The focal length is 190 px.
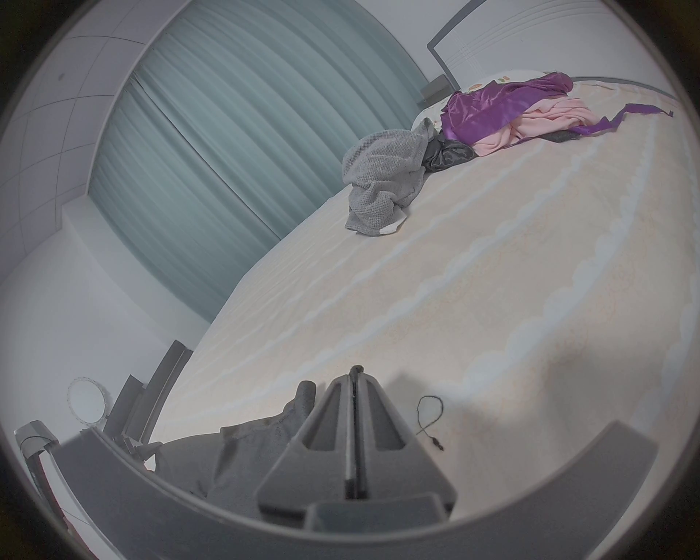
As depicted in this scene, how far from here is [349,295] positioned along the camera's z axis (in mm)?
211

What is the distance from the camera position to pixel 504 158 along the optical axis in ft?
0.628

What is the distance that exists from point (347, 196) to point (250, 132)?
1081 mm

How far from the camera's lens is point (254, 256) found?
162.6 centimetres

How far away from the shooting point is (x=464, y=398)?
0.077 m

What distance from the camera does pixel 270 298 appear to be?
16.11 inches

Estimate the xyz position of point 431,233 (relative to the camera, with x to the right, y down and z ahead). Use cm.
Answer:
(8.7, -5.0, 18.8)

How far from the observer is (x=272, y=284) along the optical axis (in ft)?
1.615

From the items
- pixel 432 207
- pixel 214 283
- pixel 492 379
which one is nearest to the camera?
pixel 492 379

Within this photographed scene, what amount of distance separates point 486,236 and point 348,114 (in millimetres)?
1439

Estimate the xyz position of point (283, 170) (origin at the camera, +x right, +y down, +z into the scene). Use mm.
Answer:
(-488, -817, 1247)

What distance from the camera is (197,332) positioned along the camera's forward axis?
6.195ft

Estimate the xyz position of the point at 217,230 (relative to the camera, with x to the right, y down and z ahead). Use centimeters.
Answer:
(-118.8, -45.0, 146.3)

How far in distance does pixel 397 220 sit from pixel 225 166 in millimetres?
1603

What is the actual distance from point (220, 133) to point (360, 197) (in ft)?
5.240

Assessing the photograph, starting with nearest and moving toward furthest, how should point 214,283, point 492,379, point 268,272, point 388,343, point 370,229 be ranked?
1. point 492,379
2. point 388,343
3. point 370,229
4. point 268,272
5. point 214,283

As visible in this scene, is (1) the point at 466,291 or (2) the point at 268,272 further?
(2) the point at 268,272

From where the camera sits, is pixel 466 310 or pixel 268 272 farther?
pixel 268 272

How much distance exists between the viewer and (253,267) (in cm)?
129.8

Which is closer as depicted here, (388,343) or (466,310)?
(466,310)

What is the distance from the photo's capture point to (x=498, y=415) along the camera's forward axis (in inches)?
2.40

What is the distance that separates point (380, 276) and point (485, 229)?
0.364ft

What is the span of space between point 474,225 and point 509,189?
0.066 metres
